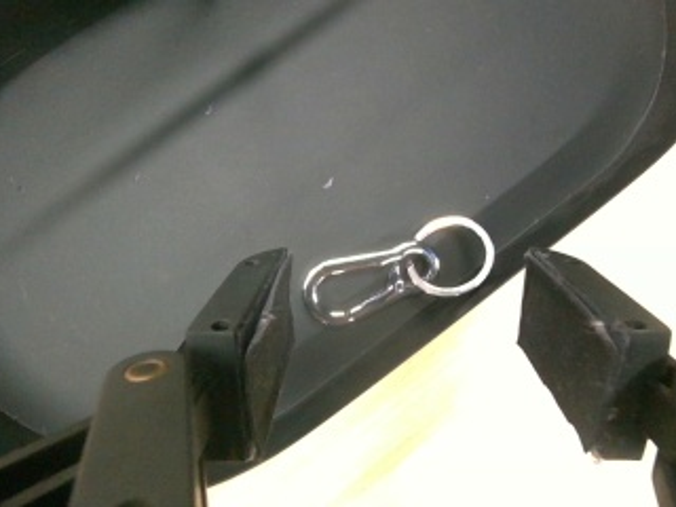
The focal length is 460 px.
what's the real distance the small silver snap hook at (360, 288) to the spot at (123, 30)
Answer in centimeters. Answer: roughly 12 centimeters
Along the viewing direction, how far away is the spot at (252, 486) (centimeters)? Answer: roughly 16 centimeters
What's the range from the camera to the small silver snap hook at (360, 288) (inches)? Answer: roughly 6 inches
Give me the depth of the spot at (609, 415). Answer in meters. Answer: roughly 0.07 meters
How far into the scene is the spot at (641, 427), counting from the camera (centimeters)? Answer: roughly 7 centimeters
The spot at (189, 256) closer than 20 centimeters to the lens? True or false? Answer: true
